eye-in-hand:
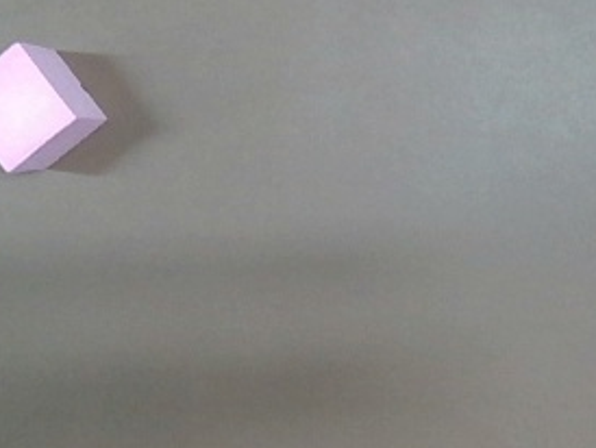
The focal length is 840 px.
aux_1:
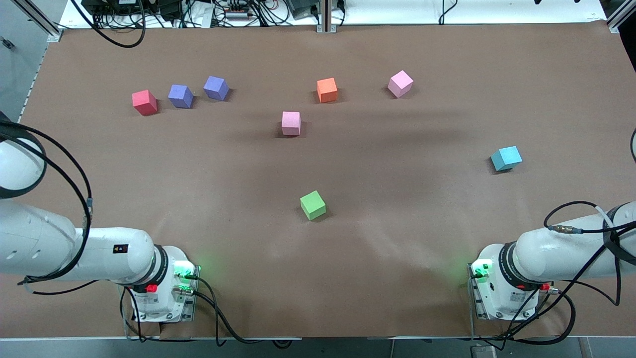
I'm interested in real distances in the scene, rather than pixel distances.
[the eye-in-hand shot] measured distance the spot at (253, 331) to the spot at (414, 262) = 13.0 cm.
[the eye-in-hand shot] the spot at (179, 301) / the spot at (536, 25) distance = 32.6 cm.
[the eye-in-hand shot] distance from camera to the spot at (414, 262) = 60.7 cm.
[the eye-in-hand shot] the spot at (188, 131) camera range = 62.6 cm.
